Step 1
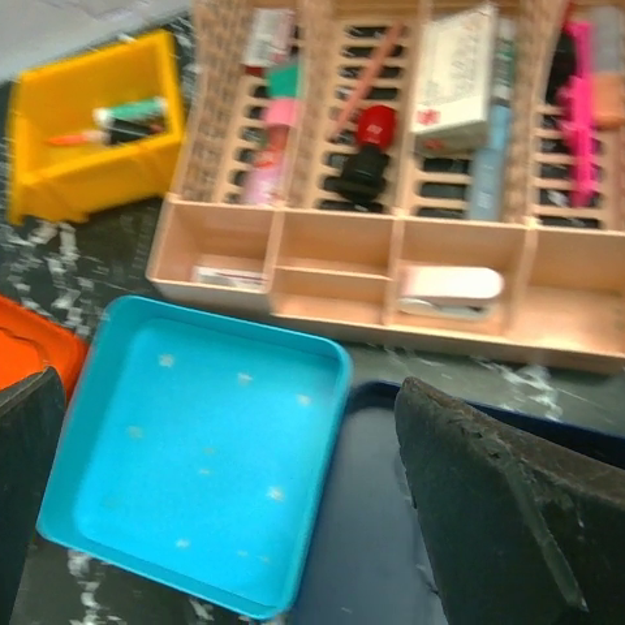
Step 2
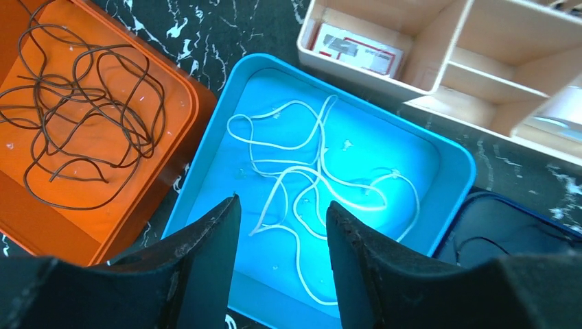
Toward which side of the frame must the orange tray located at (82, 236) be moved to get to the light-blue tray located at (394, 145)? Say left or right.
Right.

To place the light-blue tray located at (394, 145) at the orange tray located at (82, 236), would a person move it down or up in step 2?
Down.

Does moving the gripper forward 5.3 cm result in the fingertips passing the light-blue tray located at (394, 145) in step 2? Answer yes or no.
No.

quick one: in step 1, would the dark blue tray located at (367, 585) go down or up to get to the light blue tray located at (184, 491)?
Up.

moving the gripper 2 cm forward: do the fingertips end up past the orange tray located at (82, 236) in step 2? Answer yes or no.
No.

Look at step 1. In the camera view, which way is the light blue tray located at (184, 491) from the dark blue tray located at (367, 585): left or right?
Left.

